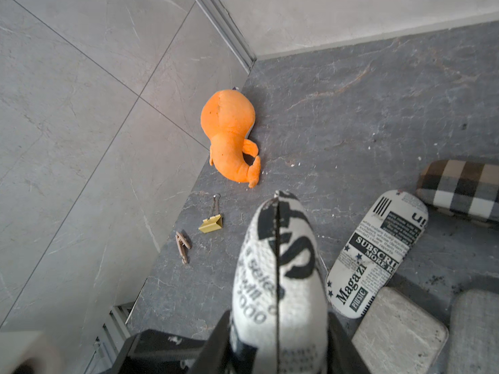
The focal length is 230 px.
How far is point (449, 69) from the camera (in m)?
0.339
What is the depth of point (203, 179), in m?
0.562
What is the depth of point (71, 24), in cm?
40.4
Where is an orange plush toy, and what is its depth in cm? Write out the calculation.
Location: (229, 112)
Opposite edges: (225, 90), (234, 180)
Apparent size = sqrt((234 - 225)**2 + (180 - 90)**2) = 90 px
Actual size ~ 18.2 cm
Distance = focal length * actual size / apparent size = 230 * 18.2 / 90 = 46.5 cm
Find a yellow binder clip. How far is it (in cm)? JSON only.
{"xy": [211, 224], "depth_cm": 46.4}
